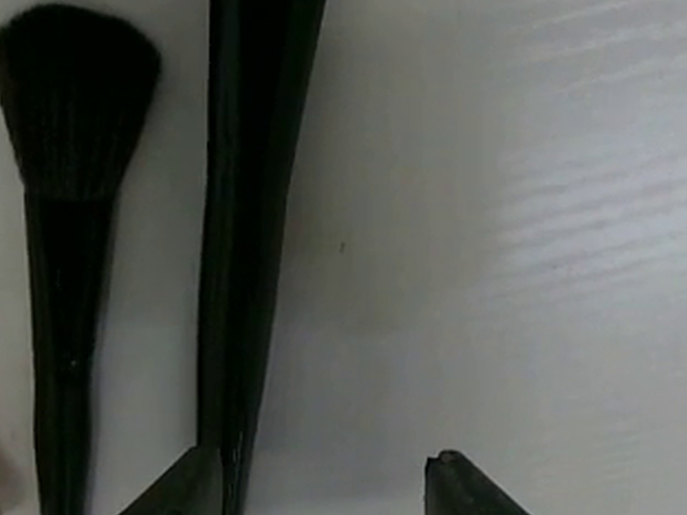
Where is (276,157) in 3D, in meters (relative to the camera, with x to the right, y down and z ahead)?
(-0.011, -0.016, 0.144)

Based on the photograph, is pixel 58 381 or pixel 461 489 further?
pixel 58 381

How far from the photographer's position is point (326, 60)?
146 millimetres

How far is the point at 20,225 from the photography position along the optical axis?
0.16m

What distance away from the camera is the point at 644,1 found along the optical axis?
139mm

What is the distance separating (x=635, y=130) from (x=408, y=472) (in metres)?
0.09

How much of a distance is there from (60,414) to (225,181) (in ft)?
0.22

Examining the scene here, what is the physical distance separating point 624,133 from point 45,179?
98 millimetres

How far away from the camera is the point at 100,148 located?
0.15 m

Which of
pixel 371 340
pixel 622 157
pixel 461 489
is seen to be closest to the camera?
pixel 461 489

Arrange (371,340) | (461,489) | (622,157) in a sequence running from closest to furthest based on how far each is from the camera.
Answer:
(461,489) < (622,157) < (371,340)

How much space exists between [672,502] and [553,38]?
0.356 ft

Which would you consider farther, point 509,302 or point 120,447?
point 120,447

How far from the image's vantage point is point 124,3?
14.3 centimetres

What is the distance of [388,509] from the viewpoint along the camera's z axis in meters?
0.19

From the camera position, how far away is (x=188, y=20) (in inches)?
5.65

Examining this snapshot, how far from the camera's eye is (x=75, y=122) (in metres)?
0.14

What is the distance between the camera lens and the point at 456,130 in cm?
15.0

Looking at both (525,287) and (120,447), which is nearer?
(525,287)

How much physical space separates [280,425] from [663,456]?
0.08 m

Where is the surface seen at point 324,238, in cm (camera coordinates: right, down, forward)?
(-0.3, -0.3, 16.1)

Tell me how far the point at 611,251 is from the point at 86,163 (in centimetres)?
9.4

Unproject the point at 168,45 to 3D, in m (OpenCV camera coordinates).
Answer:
(-0.029, -0.035, 0.145)
